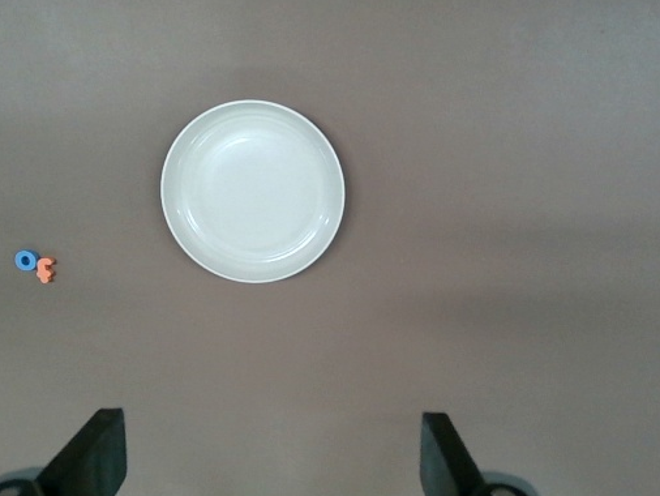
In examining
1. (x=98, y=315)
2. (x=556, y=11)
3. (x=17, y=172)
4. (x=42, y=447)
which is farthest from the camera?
(x=42, y=447)

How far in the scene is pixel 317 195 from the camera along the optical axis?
0.56 meters

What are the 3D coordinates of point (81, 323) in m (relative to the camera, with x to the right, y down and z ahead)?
(-0.304, 0.092, 0.605)

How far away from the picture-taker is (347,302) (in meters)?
0.60

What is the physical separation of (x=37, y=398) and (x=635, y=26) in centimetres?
81.6

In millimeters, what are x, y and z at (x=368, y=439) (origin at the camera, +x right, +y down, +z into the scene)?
(48, 244, 648)

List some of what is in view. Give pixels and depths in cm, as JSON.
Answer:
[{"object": "beige plate", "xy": [253, 189], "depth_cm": 56.0}]

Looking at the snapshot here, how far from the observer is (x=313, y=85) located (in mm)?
536

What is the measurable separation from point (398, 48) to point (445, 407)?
0.43 meters

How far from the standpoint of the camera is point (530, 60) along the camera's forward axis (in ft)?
1.74

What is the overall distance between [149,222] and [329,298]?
0.23 m

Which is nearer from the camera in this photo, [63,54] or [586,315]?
[63,54]

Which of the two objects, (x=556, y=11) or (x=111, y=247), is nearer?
(x=556, y=11)

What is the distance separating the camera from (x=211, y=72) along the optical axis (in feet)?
1.74

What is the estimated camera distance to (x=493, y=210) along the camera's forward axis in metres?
0.57

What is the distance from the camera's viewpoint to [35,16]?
514mm

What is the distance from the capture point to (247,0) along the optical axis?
20.19 inches

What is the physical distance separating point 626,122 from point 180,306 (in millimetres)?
541
